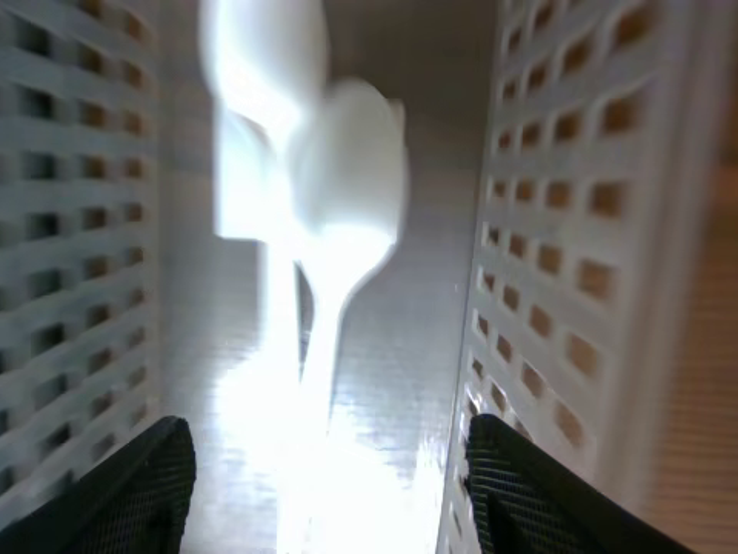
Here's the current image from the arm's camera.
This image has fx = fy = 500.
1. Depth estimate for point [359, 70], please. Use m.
Maybe 0.157m.
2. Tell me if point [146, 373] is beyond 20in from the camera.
no
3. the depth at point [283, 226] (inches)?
Estimated at 6.6in.
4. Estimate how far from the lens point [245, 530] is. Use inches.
About 7.5in.
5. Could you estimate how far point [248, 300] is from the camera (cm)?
17.2cm from the camera.
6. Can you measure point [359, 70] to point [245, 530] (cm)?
About 17.3cm, straight-line.
